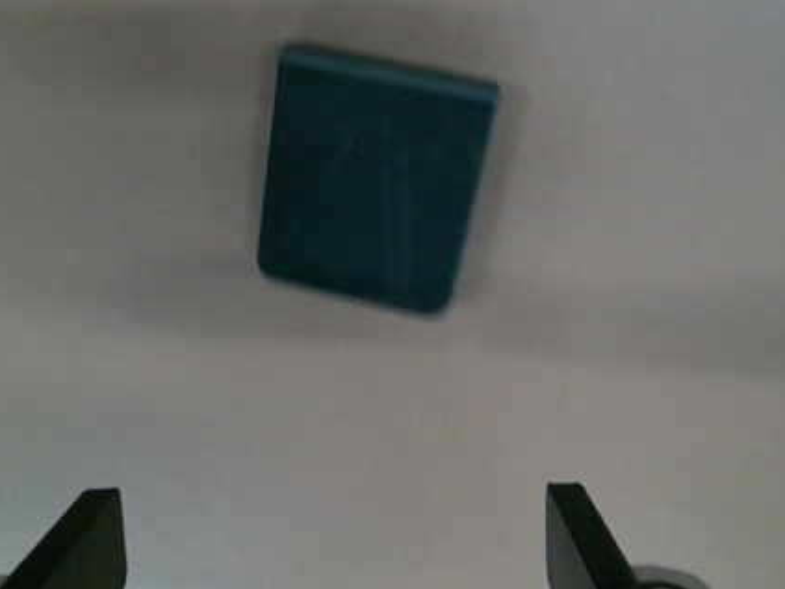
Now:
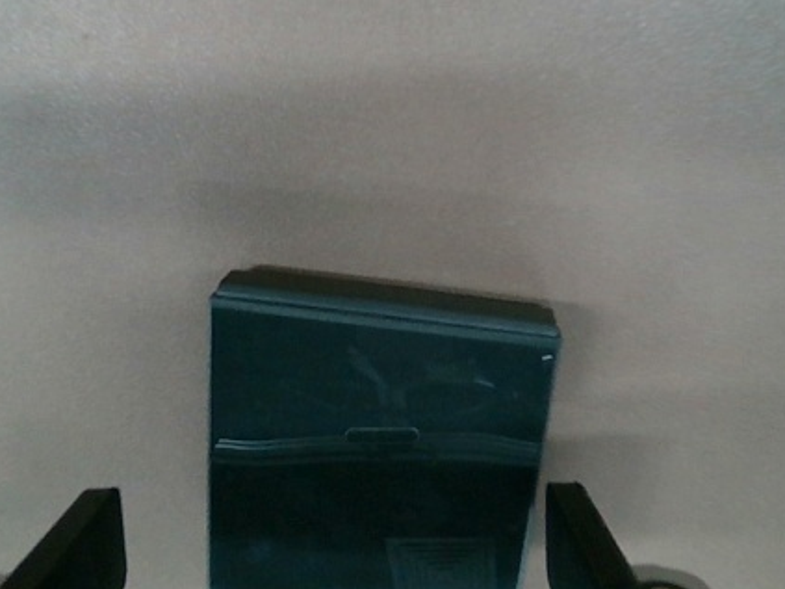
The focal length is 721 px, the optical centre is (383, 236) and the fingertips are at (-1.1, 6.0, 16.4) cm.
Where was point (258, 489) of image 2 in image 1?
[298, 188]
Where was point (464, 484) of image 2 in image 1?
[429, 189]
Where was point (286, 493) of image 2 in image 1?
[316, 190]
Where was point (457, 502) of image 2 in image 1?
[424, 201]
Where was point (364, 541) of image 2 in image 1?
[364, 224]
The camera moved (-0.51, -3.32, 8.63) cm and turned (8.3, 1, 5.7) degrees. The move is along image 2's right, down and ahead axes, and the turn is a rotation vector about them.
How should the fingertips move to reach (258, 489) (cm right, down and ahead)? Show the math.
Match in image 1: (298, 188)
Lens distortion: small
With the camera's turn undone = (298, 188) rotated by (-8.3, -1, -5.7) degrees = (286, 302)
Shift in y = 302 − 489 = -187 px
Pixels from centre = 302 − 236 = 66 px
Depth = (focal length × move down − pixels from centre × move ahead) ÷ shift = (721 × (-3.32) − 66 × 8.63) ÷ (-187) = (-2393.72 − 569.58) ÷ (-187) = -2963.3 ÷ (-187) = 15.8 cm
Right of the camera = (x − centre x) × depth ÷ focal length = (258 − 383) × 15.8 ÷ 721 = -2.7 cm
Down from the camera = (y − centre y) × depth ÷ focal length = (489 − 236) × 15.8 ÷ 721 = 5.5 cm
From the fingertips = (right, down, depth) − fingertips = (-2.7, 5.5, 15.8) − (-1.1, 6.0, 16.4) = (-1.6, -0.5, -0.6) cm
Between the fingers? yes
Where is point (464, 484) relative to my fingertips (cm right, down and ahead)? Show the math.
Match in image 1: (429, 189)
Lens distortion: small
With the camera's turn undone = (429, 189) rotated by (-8.3, -1, -5.7) degrees = (417, 290)
Shift in y = 290 − 484 = -194 px
Pixels from centre = 290 − 236 = 54 px
Depth = (focal length × move down − pixels from centre × move ahead) ÷ shift = (721 × (-3.32) − 54 × 8.63) ÷ (-194) = (-2393.72 − 466.02) ÷ (-194) = -2859.74 ÷ (-194) = 14.7 cm
Right of the camera = (x − centre x) × depth ÷ focal length = (464 − 383) × 14.7 ÷ 721 = 1.7 cm
Down from the camera = (y − centre y) × depth ÷ focal length = (484 − 236) × 14.7 ÷ 721 = 5.1 cm
From the fingertips = (right, down, depth) − fingertips = (1.7, 5.1, 14.7) − (-1.1, 6.0, 16.4) = (2.8, -0.9, -1.7) cm
Between the fingers? maybe
